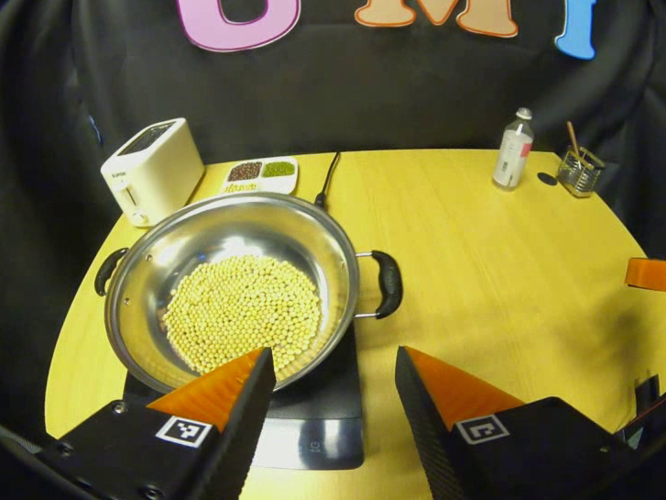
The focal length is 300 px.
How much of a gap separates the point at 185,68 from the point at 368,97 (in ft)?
1.283

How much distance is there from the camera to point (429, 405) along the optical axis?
9.2cm

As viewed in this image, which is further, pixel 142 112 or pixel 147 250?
pixel 142 112

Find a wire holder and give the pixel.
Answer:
(581, 170)

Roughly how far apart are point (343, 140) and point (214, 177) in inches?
11.87

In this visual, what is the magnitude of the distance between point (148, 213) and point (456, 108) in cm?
66.6

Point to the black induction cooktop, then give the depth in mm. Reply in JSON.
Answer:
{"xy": [313, 413], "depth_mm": 232}

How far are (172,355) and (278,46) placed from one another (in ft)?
1.903

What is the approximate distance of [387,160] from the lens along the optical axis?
1.957ft

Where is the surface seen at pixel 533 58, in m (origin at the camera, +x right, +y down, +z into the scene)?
(0.433, -0.451, 0.377)

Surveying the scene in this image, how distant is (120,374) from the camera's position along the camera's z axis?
11.07 inches

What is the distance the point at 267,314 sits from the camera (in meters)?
0.300

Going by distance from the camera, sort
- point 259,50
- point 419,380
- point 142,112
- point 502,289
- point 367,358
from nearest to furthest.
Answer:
point 419,380 < point 367,358 < point 502,289 < point 259,50 < point 142,112

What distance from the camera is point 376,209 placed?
1.597ft

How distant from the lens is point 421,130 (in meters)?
0.567

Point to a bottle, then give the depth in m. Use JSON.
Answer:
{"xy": [513, 150], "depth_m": 0.426}

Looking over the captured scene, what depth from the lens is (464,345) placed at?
0.302 metres

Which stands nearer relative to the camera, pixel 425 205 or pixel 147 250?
pixel 147 250

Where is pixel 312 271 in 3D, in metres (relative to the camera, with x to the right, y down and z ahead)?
(-0.022, 0.027, 0.321)

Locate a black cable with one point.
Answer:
(327,179)

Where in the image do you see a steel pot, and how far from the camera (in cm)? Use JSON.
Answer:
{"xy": [222, 229], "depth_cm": 34.7}

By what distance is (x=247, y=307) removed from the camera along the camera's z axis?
12.09 inches

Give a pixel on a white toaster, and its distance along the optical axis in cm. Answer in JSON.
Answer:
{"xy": [153, 170], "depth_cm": 42.2}
